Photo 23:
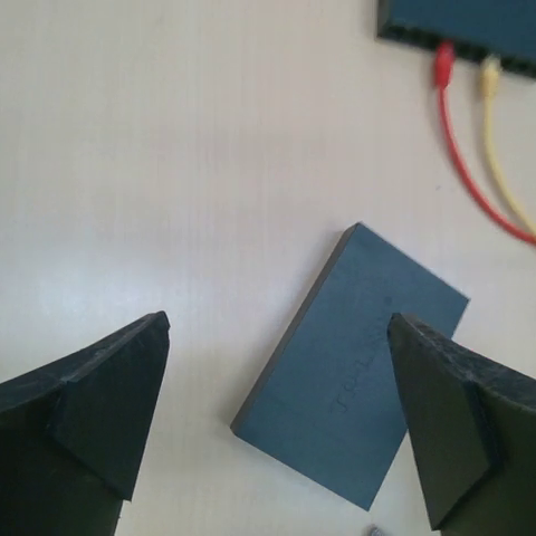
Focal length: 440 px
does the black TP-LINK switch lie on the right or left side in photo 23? Right.
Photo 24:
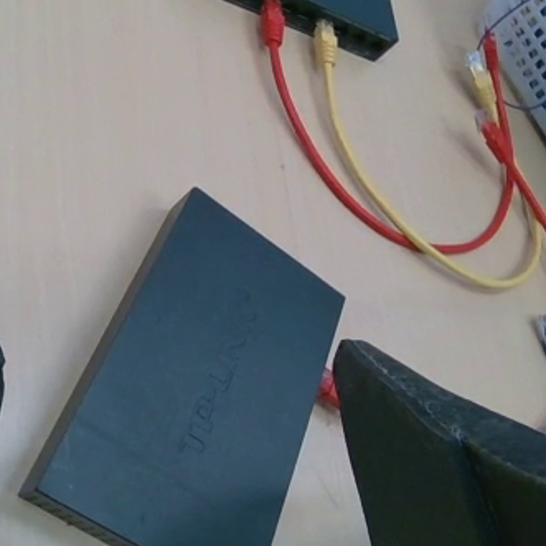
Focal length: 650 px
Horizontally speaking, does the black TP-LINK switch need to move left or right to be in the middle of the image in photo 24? Right.
